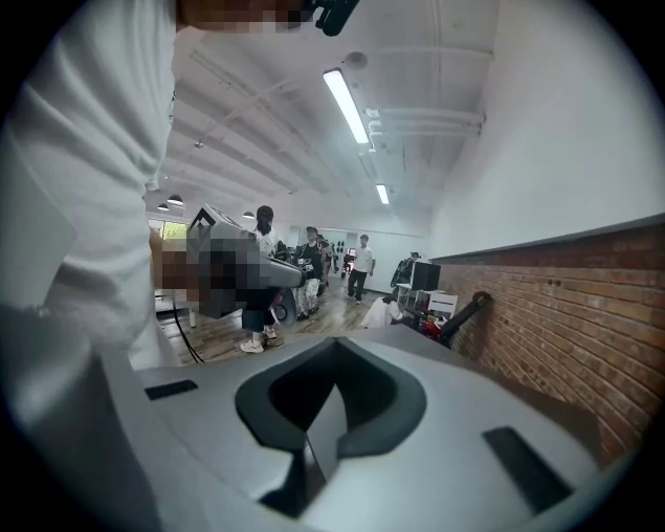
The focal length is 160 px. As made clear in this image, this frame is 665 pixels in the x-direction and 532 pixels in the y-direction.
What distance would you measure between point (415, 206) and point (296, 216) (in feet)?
14.543

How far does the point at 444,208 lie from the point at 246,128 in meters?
4.696

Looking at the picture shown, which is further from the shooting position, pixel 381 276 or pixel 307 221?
pixel 307 221

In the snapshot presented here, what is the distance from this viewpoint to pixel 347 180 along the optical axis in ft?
14.767

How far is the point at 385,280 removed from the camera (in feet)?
16.540

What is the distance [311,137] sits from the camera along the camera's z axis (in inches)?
107.40

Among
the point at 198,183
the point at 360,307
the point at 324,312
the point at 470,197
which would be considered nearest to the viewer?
the point at 470,197

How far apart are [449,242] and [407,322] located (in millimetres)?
1710

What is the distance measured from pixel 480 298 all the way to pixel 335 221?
522.3 centimetres

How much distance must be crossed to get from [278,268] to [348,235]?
5.540 meters

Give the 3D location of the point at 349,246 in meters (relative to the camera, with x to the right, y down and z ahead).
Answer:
(0.598, -0.691, 5.585)

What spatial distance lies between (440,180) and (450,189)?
0.628 meters

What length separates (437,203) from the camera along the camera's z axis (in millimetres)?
3599

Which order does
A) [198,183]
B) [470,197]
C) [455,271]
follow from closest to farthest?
[470,197], [455,271], [198,183]

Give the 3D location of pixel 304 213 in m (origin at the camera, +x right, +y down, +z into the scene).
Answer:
(-1.162, -2.166, 6.252)

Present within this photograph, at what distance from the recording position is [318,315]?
290.2 centimetres

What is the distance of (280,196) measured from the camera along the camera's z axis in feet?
20.503

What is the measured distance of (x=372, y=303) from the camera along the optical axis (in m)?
4.170

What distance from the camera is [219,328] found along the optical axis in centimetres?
184.7

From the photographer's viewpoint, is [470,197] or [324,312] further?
[324,312]

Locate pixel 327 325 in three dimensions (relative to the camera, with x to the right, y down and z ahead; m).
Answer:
(-0.089, 0.989, 2.559)

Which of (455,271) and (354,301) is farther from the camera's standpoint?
(354,301)

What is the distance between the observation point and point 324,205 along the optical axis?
19.553ft
